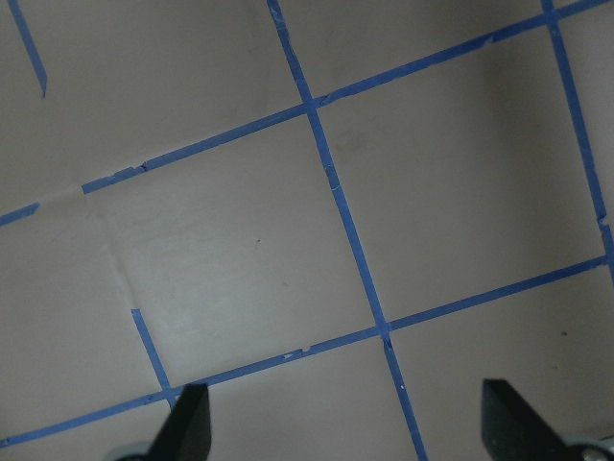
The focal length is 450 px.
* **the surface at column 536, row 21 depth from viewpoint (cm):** 41
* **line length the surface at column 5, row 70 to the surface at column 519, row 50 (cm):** 51
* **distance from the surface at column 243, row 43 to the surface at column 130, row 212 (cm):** 21
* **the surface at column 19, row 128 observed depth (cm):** 46
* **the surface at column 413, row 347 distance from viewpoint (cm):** 47
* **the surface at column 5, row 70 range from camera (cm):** 45
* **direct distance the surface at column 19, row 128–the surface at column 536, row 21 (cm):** 52
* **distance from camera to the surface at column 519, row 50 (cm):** 42
